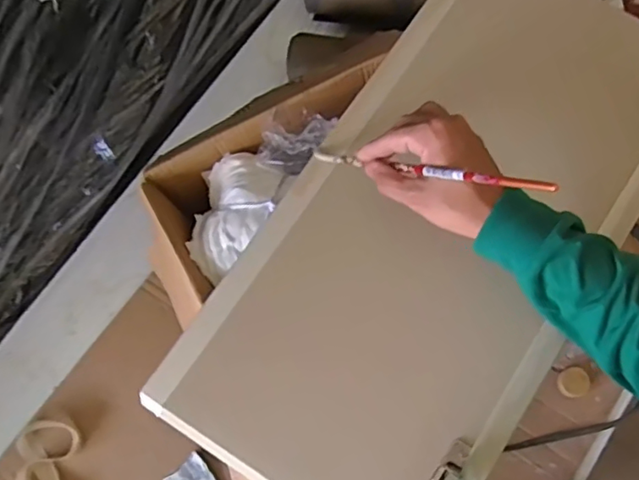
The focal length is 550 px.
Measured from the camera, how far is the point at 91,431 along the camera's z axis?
755 millimetres

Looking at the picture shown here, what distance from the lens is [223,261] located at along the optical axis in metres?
0.592

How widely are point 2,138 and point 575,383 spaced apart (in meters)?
0.723

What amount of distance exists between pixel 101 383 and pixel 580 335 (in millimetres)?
615

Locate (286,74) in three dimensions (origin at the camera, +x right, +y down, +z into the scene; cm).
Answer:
(-4.0, -23.3, 84.5)

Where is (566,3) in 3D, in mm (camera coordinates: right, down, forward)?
(249, -236, 545)

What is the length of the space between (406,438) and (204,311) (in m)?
0.228

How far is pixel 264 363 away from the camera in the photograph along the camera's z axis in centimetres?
50.9

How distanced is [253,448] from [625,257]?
35.3cm

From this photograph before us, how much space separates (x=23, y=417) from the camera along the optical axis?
79.5cm

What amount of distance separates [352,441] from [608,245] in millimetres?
282

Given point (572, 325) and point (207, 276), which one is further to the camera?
point (207, 276)

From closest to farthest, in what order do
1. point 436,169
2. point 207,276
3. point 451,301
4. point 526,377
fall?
point 436,169 < point 526,377 < point 451,301 < point 207,276

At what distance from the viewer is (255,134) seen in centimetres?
61.8

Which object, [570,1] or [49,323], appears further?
[49,323]

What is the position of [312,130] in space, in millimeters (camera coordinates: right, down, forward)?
(-2, -114, 616)

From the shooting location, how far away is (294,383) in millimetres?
506

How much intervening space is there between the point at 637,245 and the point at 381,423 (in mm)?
382

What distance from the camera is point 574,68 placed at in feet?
1.755

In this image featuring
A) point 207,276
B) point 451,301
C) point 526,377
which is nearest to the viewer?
point 526,377

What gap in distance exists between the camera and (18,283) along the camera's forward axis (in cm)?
88.0

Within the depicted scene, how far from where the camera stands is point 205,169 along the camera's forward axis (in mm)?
639

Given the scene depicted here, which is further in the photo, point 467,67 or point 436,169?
point 467,67
